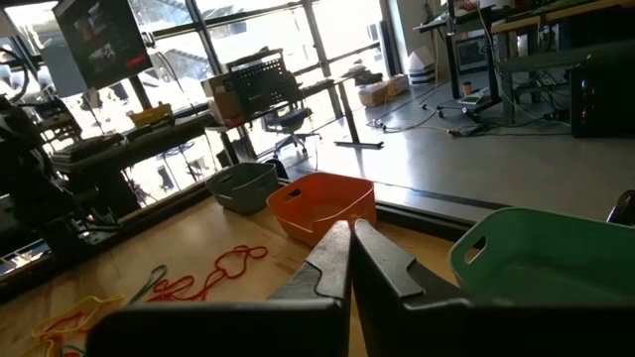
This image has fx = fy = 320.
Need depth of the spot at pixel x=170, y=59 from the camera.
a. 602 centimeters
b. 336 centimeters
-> b
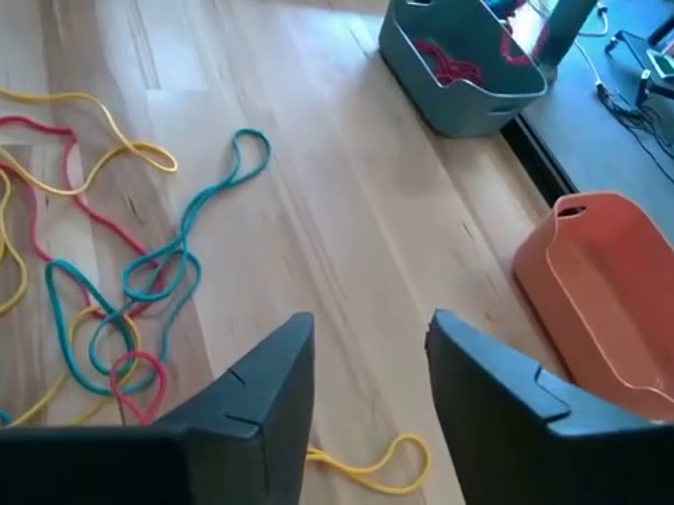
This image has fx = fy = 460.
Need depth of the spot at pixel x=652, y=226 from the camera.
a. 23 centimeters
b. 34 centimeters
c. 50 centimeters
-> b
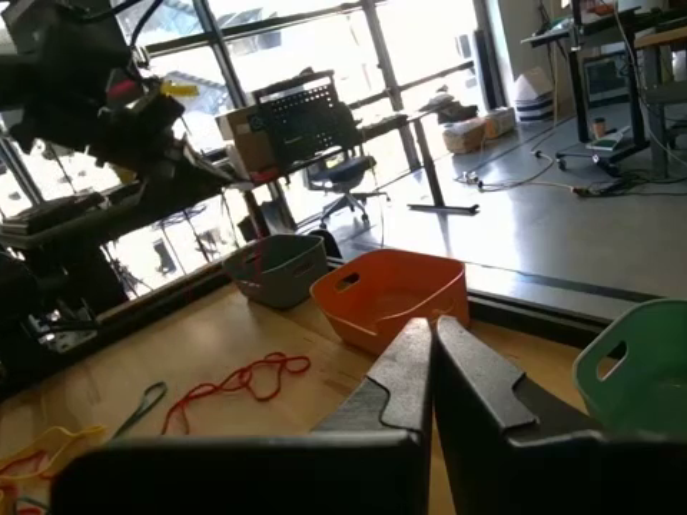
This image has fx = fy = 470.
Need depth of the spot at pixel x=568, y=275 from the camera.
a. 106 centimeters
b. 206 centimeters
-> b
